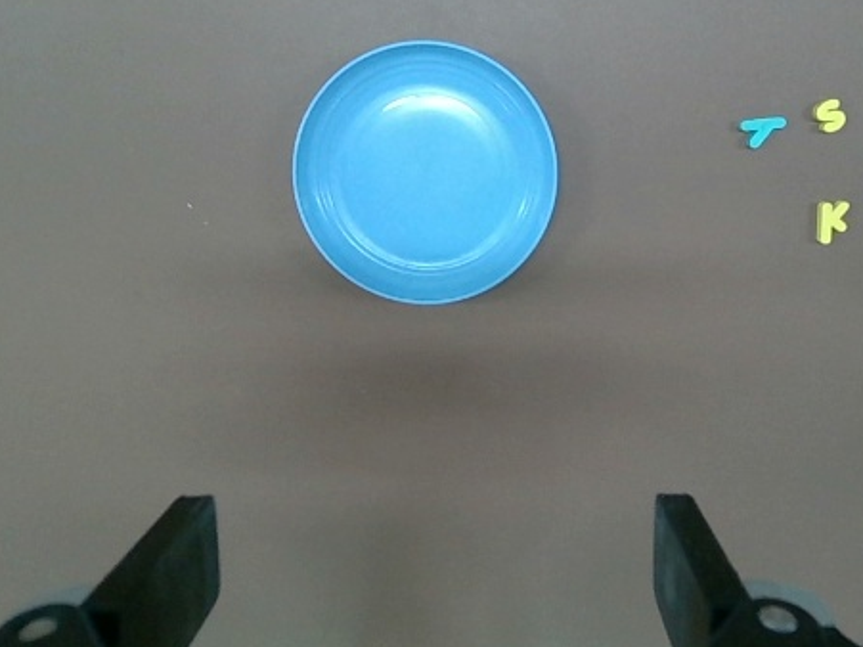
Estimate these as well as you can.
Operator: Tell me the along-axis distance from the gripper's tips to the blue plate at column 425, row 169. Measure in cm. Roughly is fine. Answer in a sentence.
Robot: Along where the gripper points, the separation between its tips and the blue plate at column 425, row 169 is 41 cm.
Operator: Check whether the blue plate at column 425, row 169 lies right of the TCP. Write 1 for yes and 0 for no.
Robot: 0
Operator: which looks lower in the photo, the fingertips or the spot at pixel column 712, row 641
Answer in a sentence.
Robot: The spot at pixel column 712, row 641 is lower in the photo.
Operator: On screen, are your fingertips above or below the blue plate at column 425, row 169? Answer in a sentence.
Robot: In the image, the fingertips are below the blue plate at column 425, row 169.
